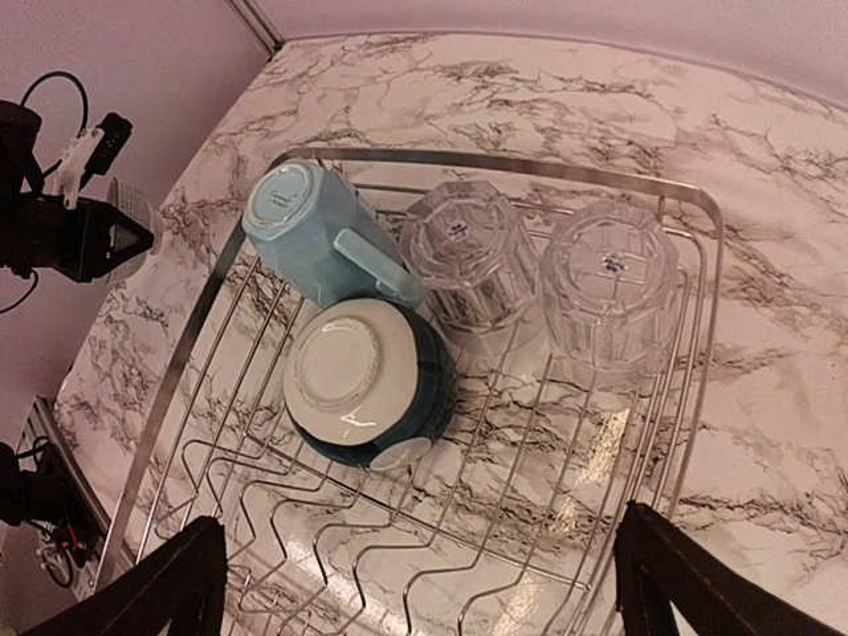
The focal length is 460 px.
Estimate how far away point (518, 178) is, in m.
0.37
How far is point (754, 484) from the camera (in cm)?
22.0
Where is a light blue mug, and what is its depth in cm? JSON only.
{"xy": [310, 228], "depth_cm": 25.9}
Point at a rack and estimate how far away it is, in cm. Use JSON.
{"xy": [486, 537], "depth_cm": 27.2}
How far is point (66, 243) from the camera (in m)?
0.30
